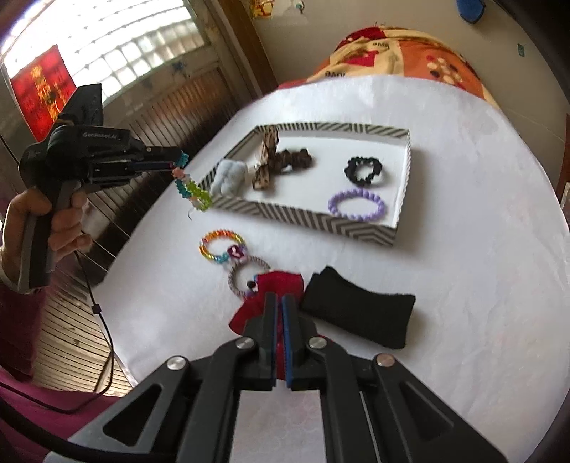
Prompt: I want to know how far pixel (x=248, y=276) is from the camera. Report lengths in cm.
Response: About 26.3 centimeters from the camera.

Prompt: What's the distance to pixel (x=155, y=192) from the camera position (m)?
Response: Maybe 0.571 meters.

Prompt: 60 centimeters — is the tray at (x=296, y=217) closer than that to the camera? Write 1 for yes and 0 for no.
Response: 1

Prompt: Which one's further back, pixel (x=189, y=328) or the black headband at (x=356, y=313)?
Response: Pixel (x=189, y=328) is further.

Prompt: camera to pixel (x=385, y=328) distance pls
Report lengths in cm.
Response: 15.6 centimeters.

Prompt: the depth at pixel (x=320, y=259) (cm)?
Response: Pixel (x=320, y=259) sits about 24.5 centimeters away.

